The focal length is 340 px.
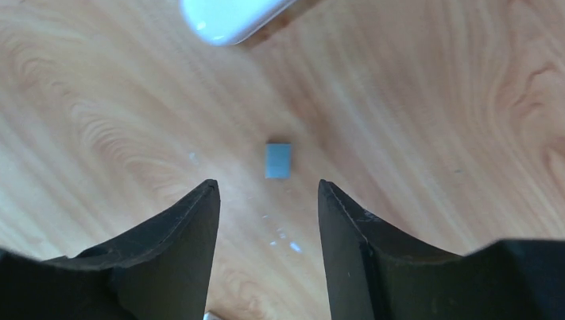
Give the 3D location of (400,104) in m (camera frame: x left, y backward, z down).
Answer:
(-0.061, -0.177, -0.029)

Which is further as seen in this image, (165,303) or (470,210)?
(470,210)

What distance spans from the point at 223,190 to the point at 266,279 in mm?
64

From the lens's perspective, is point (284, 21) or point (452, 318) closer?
point (452, 318)

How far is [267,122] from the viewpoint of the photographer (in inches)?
7.03

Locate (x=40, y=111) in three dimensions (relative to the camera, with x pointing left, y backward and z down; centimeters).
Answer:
(12.8, -17.3, -2.6)

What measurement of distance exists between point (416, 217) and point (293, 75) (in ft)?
0.353

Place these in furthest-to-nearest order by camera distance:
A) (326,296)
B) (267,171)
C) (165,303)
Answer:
(326,296)
(267,171)
(165,303)

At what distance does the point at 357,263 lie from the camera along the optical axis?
3.16 inches

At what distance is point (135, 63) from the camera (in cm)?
16.6

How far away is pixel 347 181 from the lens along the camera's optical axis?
191 mm

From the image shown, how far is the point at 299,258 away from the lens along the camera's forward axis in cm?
20.7

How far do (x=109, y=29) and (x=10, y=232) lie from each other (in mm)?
137

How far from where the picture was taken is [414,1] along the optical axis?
0.161m

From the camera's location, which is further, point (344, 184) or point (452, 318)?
point (344, 184)

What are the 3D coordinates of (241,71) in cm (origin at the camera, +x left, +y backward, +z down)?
(2.0, -16.9, -4.5)

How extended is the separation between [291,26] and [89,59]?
0.103 metres

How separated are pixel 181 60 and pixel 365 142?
105 millimetres

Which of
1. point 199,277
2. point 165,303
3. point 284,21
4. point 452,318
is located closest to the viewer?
point 452,318

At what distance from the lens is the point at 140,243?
0.079m

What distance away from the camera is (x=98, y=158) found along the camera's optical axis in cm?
18.3

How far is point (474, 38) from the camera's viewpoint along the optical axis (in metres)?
0.167

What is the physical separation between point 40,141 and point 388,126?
7.41 inches
